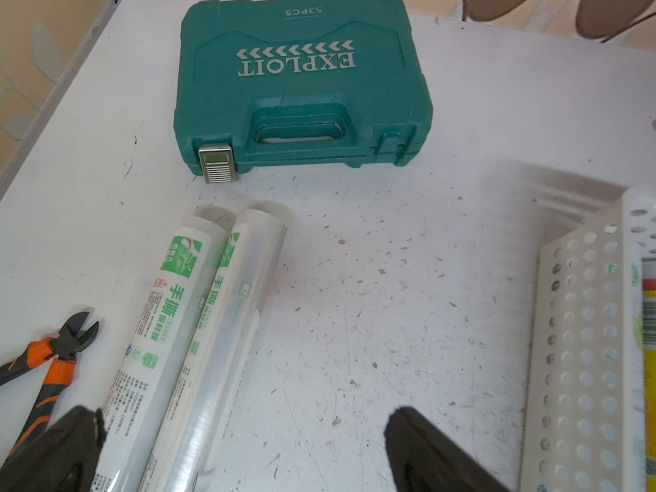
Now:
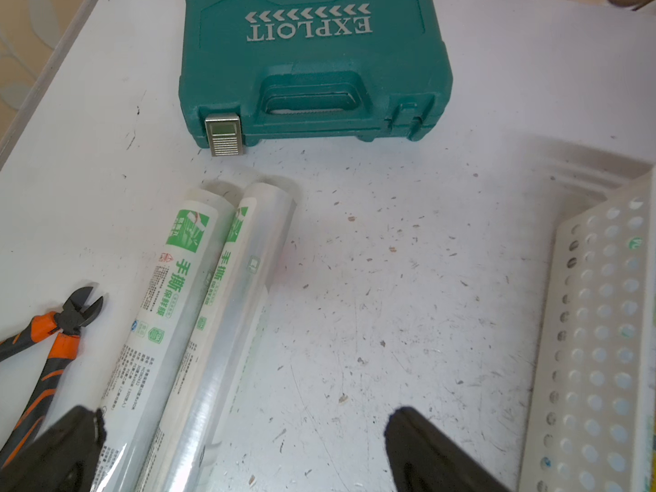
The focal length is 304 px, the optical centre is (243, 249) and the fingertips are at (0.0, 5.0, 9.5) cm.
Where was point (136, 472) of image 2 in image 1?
out of view
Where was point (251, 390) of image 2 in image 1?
[245, 414]
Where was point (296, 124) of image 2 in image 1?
[285, 152]
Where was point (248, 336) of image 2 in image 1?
[241, 360]
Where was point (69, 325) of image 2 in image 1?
[65, 350]
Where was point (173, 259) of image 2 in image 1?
[167, 284]
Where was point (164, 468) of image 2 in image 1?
out of view
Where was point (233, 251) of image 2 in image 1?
[226, 276]
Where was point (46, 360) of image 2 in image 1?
[41, 386]
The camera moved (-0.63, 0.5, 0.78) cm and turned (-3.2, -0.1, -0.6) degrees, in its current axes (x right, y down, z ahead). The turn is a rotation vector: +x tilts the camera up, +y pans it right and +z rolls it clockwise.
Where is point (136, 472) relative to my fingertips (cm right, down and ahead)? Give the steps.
Match in image 1: out of view, so can't triangulate
Depth ≈ 21.5 cm
Right of the camera ≈ -7.6 cm
Down from the camera ≈ 14.8 cm
Offset = (right, down, depth) − fingertips = (-7.6, 14.8, 21.5) − (0.0, 5.0, 9.5) = (-7.6, 9.8, 12.0) cm
If I closed now, would that point be between the fingertips? no
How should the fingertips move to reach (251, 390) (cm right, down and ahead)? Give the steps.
Match in image 1: (245, 414)
Lens distortion: small
Without the rotation = (245, 414) rotated by (3.2, 0.1, 0.6) degrees = (244, 393)
Parallax in x = 244 − 251 = -7 px, too small to triangulate
Depth ≈ 25.6 cm
Right of the camera ≈ 0.7 cm
Down from the camera ≈ 11.1 cm
Offset = (right, down, depth) − fingertips = (0.7, 11.1, 25.6) − (0.0, 5.0, 9.5) = (0.7, 6.1, 16.1) cm
If I closed now, would that point be between the fingertips? no
